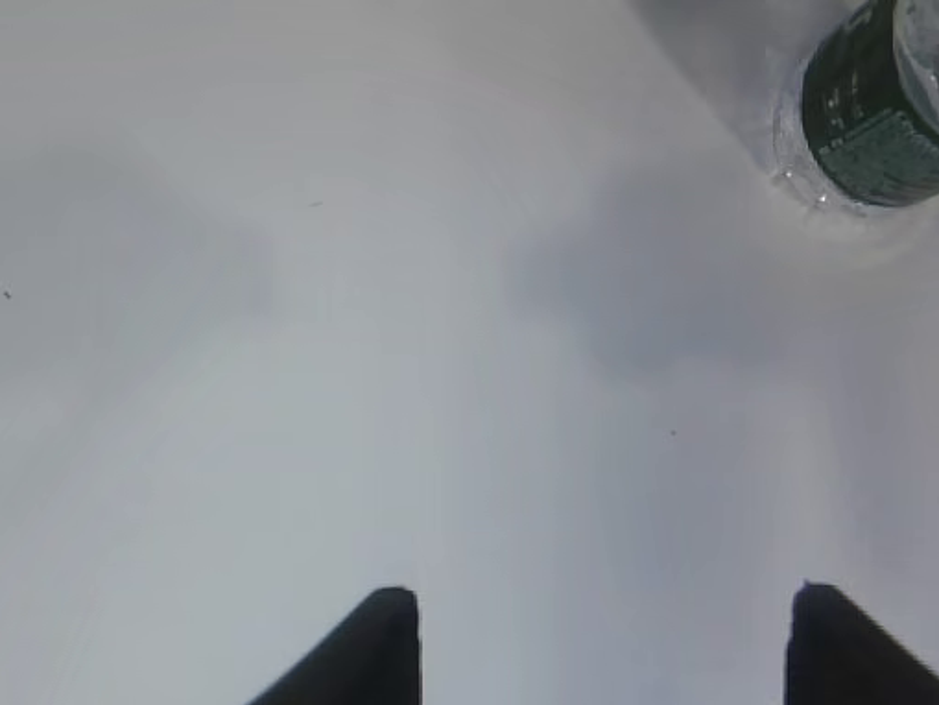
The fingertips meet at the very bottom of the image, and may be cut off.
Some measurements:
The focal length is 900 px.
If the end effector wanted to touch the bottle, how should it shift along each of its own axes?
The fingertips will meet the bottle after a gripper-frame move of 82 mm right, 68 mm up and 148 mm forward.
